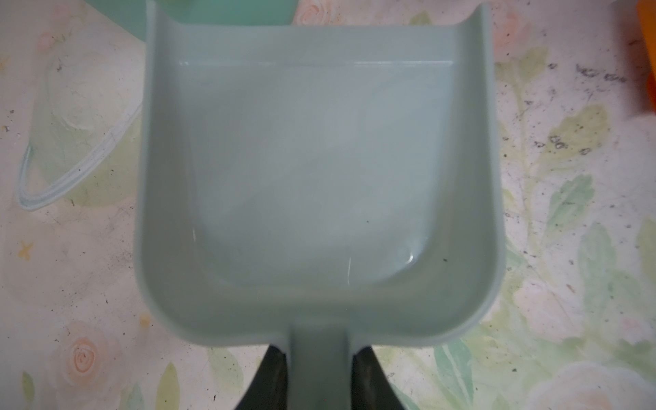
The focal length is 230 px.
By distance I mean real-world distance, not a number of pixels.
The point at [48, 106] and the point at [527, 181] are 19.0 inches apart.
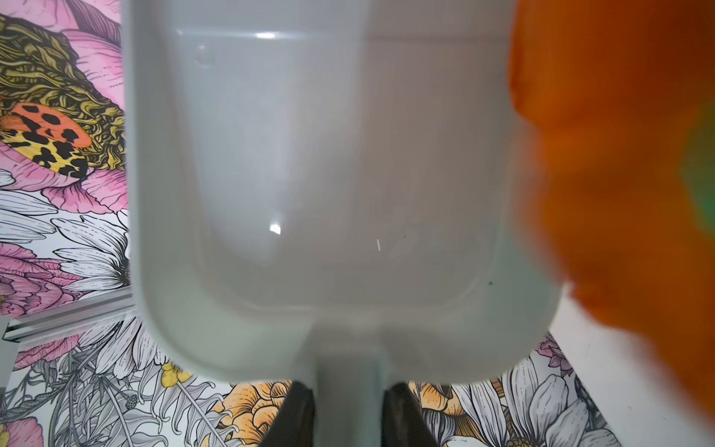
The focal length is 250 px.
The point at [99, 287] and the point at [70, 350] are 4.5 inches apart.
